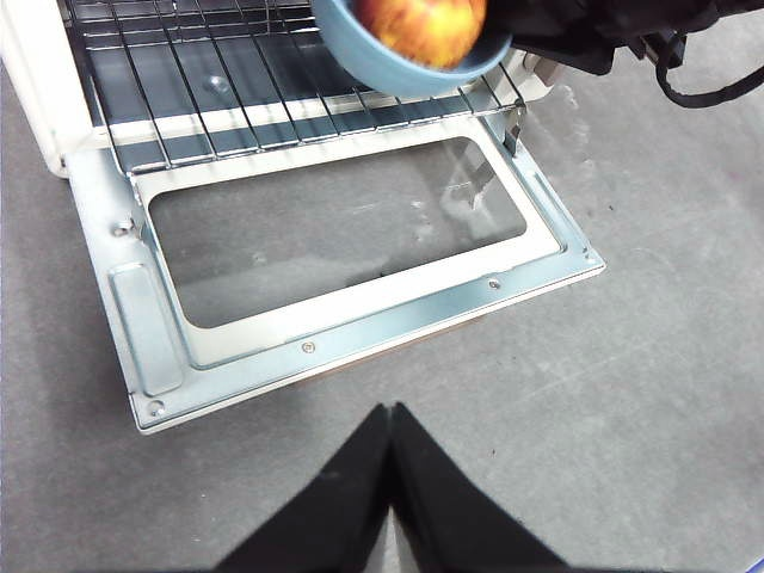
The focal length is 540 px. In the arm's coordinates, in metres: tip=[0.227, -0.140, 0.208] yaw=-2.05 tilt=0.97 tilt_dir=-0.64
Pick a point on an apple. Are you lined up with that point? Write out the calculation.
Apple: pixel (433, 32)
Where the gripper would land, going straight down: (309, 550)
Offset right in the picture ≈ 0.028 m
Offset up in the picture ≈ 0.214 m
Picture right, in the arm's axes = (cos(yaw), sin(yaw)) = (cos(-2.05), sin(-2.05)) = (-0.461, -0.887)
Picture up, in the arm's axes = (-sin(yaw), cos(yaw)) = (0.887, -0.461)
Move = offset right * picture right + offset up * picture up = 0.028 * (-0.461, -0.887) + 0.214 * (0.887, -0.461) = (0.177, -0.123) m
Target = tip + move = (0.227, -0.140) + (0.177, -0.123) = (0.404, -0.263) m
Length of the move = sqrt(0.177^2 + (-0.123)^2) = 0.216 m
Lined up (within 0.02 m)? 0.216 >= 0.02, so no
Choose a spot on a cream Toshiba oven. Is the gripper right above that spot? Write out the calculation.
Cream Toshiba oven: pixel (290, 221)
Where the gripper would land, going straight down: (309, 550)
Offset right in the picture ≈ -0.032 m
Offset up in the picture ≈ 0.200 m
Picture right, in the arm's axes = (cos(yaw), sin(yaw)) = (cos(-2.05), sin(-2.05)) = (-0.461, -0.887)
Picture up, in the arm's axes = (-sin(yaw), cos(yaw)) = (0.887, -0.461)
Move = offset right * picture right + offset up * picture up = -0.032 * (-0.461, -0.887) + 0.200 * (0.887, -0.461) = (0.192, -0.064) m
Target = tip + move = (0.227, -0.140) + (0.192, -0.064) = (0.419, -0.204) m
Length of the move = sqrt(0.192^2 + (-0.064)^2) = 0.202 m
Lined up (within 0.02 m)? 0.202 >= 0.02, so no
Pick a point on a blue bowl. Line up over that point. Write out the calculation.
Blue bowl: pixel (390, 74)
Where the gripper would land, going straight down: (309, 550)
Offset right in the picture ≈ 0.011 m
Offset up in the picture ≈ 0.203 m
Picture right, in the arm's axes = (cos(yaw), sin(yaw)) = (cos(-2.05), sin(-2.05)) = (-0.461, -0.887)
Picture up, in the arm's axes = (-sin(yaw), cos(yaw)) = (0.887, -0.461)
Move = offset right * picture right + offset up * picture up = 0.011 * (-0.461, -0.887) + 0.203 * (0.887, -0.461) = (0.175, -0.103) m
Target = tip + move = (0.227, -0.140) + (0.175, -0.103) = (0.402, -0.243) m
Length of the move = sqrt(0.175^2 + (-0.103)^2) = 0.203 m
Lined up before the move (within 0.02 m)? 0.203 >= 0.02, so no
